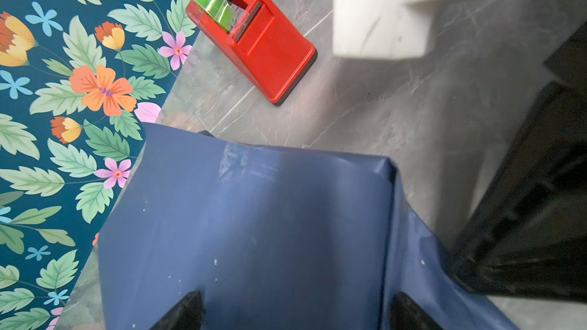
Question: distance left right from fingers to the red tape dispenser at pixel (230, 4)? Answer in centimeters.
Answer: left 6.2

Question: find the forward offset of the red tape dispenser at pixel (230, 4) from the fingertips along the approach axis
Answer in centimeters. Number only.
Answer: 19.4

